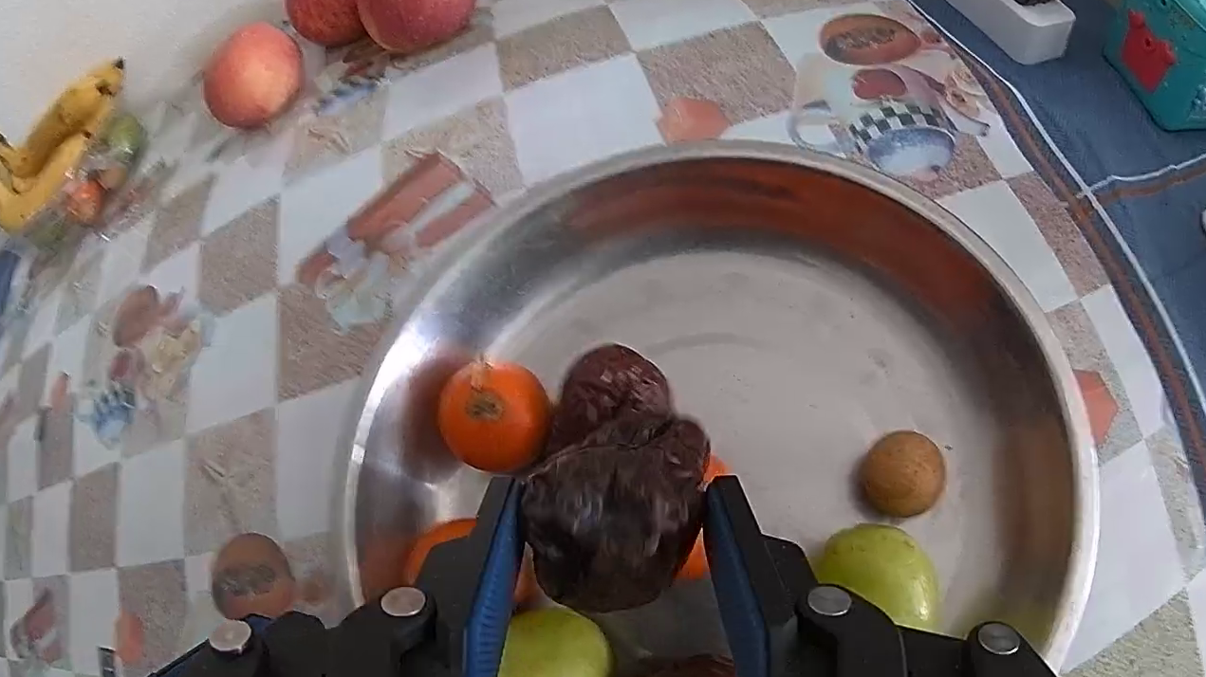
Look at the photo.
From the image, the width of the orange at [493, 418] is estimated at 3.6 cm.
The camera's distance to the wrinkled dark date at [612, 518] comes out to 10.2 cm.
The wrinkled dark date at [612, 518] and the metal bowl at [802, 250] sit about 13.1 cm from each other.
